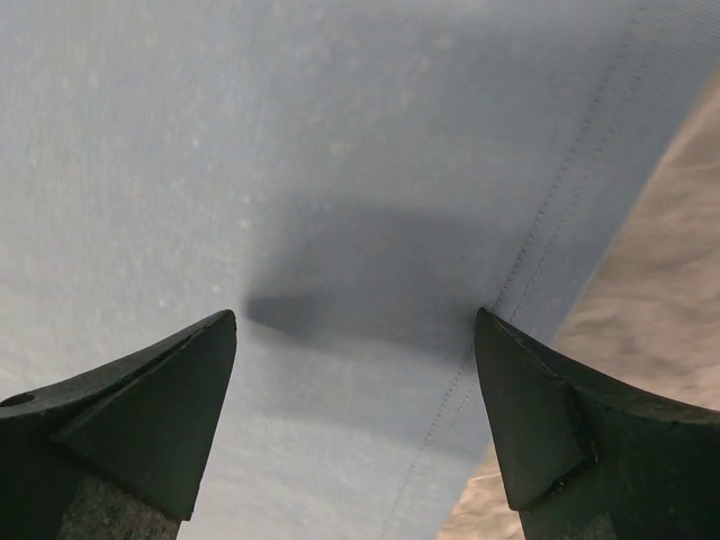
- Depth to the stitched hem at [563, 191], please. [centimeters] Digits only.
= 12.8
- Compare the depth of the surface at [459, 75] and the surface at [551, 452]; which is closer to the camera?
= surface at [551, 452]
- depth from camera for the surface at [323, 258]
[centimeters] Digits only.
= 14.5
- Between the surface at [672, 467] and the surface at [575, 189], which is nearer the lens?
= surface at [672, 467]
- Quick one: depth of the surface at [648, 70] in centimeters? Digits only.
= 11.2
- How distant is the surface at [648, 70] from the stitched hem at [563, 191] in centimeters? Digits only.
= 3.6
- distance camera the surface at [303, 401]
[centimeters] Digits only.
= 17.4
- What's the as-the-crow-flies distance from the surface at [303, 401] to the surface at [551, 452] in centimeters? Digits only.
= 10.9
